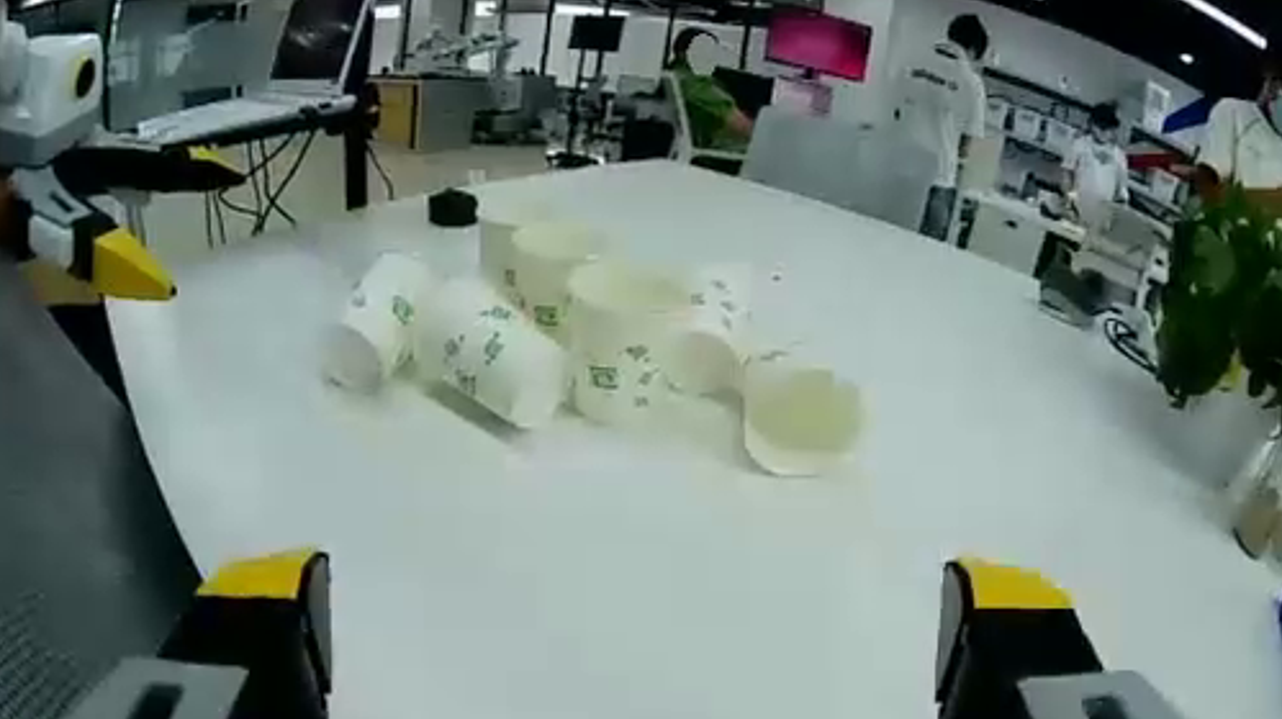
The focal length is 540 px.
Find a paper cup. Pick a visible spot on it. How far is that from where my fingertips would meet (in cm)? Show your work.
Where the fingertips would meet: pixel (674, 515), depth ≈ 12.8 cm
Paper cup: pixel (479, 347), depth ≈ 30.2 cm
Forward = object depth - fingertip depth = 30.2 - 12.8 = 17.4 cm
Right of the fingertips ≈ -9.7 cm
Down from the fingertips ≈ -2.5 cm
Total distance = √(forward² + right² + down²) = √(17.4² + (-9.7)² + (-2.5)²) = 20.1 cm
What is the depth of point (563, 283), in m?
0.39
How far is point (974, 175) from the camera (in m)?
2.27
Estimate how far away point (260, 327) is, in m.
0.35
